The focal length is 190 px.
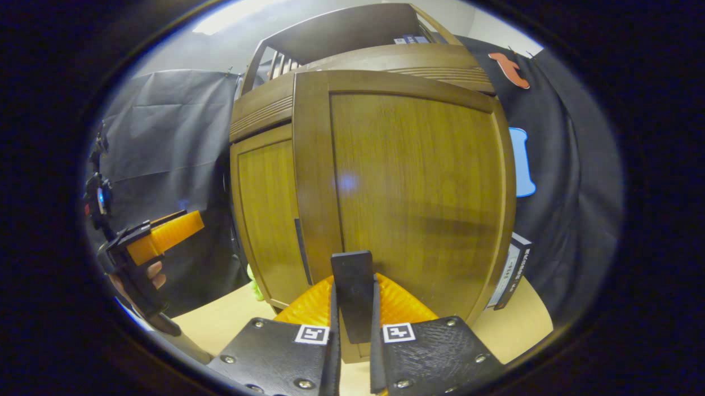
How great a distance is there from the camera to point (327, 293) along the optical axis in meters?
0.104

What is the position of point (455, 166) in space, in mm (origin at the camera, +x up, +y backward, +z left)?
(36, -156, -101)

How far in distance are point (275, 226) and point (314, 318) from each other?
11.53 inches

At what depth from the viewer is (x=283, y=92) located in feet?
0.940

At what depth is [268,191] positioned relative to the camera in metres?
0.328

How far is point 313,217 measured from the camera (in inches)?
6.06

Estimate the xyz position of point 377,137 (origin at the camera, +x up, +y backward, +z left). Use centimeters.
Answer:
(6.1, -14.9, -2.2)

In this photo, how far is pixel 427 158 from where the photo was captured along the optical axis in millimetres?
153

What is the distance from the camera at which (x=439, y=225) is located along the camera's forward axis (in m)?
0.164

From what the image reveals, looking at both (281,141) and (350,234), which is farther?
(281,141)

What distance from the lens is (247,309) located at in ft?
1.498

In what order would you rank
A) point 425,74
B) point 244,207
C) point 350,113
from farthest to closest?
point 244,207 > point 425,74 > point 350,113

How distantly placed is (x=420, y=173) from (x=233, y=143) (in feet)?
1.441

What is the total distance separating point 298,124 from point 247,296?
0.765 m

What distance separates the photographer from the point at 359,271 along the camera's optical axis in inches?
4.54

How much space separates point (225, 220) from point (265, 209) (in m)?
0.631

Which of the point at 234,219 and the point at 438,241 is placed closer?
the point at 438,241

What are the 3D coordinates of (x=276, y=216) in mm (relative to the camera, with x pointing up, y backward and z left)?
(-41, -331, 148)

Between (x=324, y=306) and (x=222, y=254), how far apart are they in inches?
37.37

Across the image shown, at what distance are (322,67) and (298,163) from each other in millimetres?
277

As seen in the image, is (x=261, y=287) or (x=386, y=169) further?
(x=261, y=287)

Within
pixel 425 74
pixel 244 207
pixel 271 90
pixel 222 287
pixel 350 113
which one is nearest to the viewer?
pixel 350 113

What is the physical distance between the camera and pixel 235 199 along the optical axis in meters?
0.379
